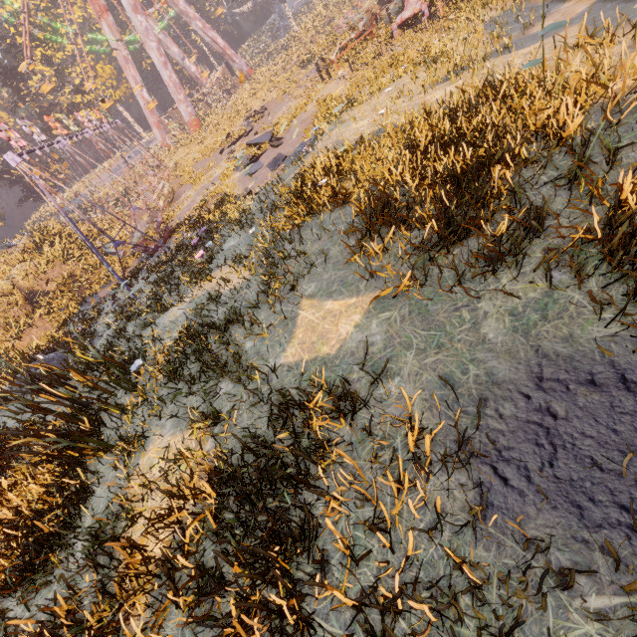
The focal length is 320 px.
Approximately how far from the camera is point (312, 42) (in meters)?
40.7

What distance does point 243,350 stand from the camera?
5270 mm

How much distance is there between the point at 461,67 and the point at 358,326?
8271 mm

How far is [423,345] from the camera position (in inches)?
141

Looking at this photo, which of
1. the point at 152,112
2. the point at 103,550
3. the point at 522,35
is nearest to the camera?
the point at 103,550

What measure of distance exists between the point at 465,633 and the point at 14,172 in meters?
65.4

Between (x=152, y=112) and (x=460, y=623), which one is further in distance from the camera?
(x=152, y=112)

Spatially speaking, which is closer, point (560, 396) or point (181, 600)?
point (560, 396)

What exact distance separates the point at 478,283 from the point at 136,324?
8505 millimetres

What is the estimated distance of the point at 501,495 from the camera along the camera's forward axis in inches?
96.3

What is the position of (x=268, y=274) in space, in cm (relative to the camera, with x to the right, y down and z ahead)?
(-93, -82, 592)

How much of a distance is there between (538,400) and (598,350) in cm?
67

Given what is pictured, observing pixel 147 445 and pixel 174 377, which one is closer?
pixel 147 445

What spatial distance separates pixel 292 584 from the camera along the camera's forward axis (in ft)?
9.18

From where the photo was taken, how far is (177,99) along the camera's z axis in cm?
4022

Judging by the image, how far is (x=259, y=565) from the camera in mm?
2992

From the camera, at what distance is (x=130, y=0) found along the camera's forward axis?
3625 centimetres

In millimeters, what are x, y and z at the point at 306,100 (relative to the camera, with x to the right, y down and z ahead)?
(-676, -11875, 17312)

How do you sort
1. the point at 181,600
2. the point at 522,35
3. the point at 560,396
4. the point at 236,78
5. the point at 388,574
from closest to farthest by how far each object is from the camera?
the point at 388,574 < the point at 560,396 < the point at 181,600 < the point at 522,35 < the point at 236,78

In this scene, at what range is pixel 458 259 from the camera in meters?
4.11

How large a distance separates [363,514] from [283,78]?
3700cm

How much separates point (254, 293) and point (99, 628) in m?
4.88

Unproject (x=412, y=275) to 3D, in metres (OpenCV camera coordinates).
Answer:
(1.28, -0.59, 4.35)
